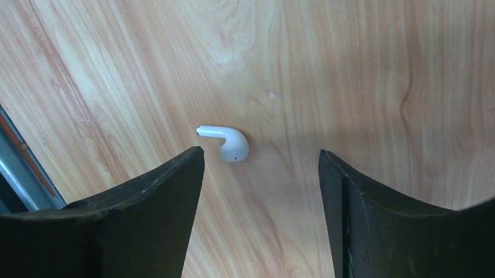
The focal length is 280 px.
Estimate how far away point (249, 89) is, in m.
0.143
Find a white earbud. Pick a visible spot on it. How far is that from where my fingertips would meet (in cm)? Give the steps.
Where the fingertips would meet: at (259, 156), depth ≈ 14.9 cm
White earbud: at (234, 148), depth ≈ 15.0 cm
Forward = object depth − fingertip depth = 15.0 − 14.9 = 0.1 cm
Right of the fingertips ≈ -1.4 cm
Down from the fingertips ≈ -0.4 cm
Distance = √(forward² + right² + down²) = √(0.1² + (-1.4)² + (-0.4)²) = 1.5 cm
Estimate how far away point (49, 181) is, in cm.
24.2
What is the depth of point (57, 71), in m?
0.164
